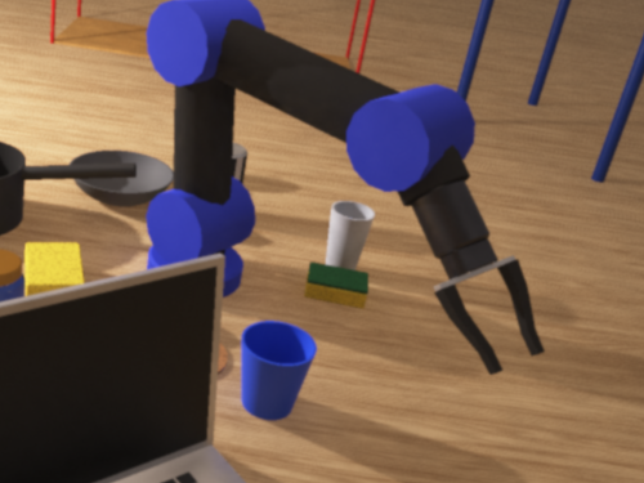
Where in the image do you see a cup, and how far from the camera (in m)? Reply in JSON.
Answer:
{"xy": [272, 380], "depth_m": 0.890}

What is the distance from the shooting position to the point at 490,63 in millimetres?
2705

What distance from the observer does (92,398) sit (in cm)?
72.7

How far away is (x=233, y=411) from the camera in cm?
92.8

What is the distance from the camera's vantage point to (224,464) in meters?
0.834

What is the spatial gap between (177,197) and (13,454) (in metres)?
0.453

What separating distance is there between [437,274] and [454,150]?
427 mm

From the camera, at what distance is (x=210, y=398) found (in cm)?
83.0

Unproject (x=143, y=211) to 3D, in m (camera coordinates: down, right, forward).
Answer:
(-0.049, -0.293, 1.323)

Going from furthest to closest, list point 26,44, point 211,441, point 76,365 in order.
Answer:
point 26,44 > point 211,441 > point 76,365

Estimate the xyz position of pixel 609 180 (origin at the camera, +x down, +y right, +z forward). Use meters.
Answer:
(-0.134, 0.630, 1.876)

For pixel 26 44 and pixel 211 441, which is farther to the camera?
pixel 26 44

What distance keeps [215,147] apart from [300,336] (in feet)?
0.919

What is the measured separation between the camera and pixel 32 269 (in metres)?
1.036

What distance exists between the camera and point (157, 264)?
111.4 cm

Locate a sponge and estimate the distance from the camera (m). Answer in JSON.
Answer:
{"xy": [336, 285], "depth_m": 1.168}

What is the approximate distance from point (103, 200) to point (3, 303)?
66.2cm

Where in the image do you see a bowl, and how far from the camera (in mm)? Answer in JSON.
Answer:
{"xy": [144, 180], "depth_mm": 1399}

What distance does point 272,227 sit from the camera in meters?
1.362
